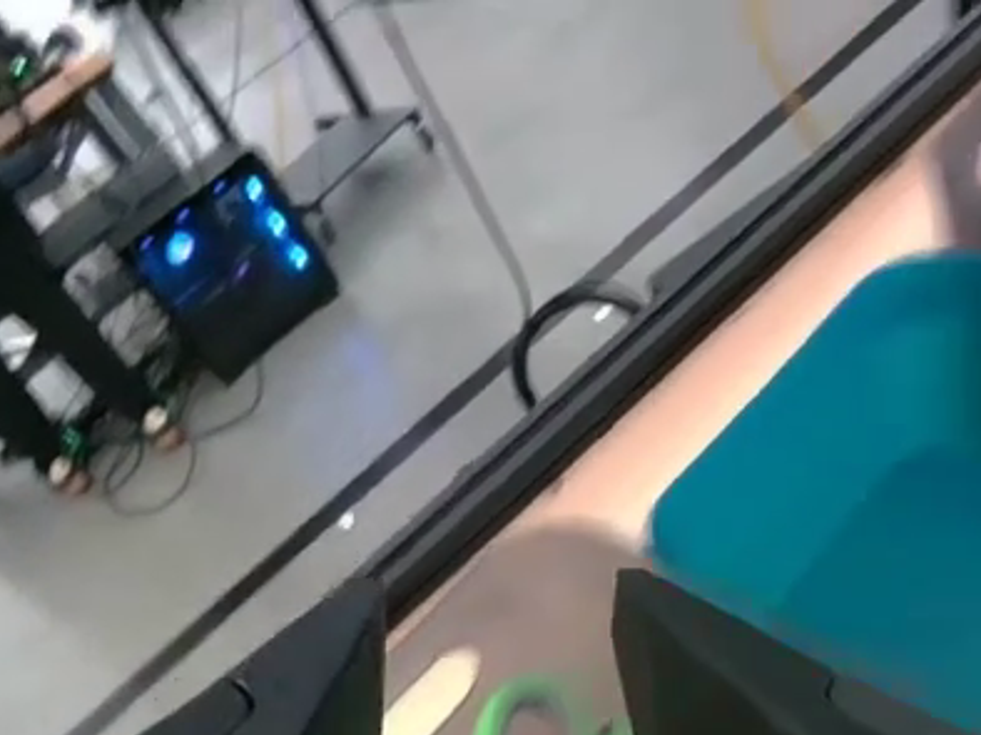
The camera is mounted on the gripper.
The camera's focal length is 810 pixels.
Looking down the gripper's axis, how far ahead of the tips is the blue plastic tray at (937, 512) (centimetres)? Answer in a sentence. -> In the gripper's forward direction, the gap from the tips to the blue plastic tray measures 12.6 centimeters.
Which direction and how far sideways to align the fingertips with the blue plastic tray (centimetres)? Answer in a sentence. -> Measured left/right from the fingertips, the blue plastic tray sits 14.5 centimeters right.
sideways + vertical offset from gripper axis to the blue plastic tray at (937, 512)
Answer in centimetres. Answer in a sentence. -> The alignment correction needed for the blue plastic tray at (937, 512) in the tool frame is 14.5 centimeters right and 4.3 centimeters down.
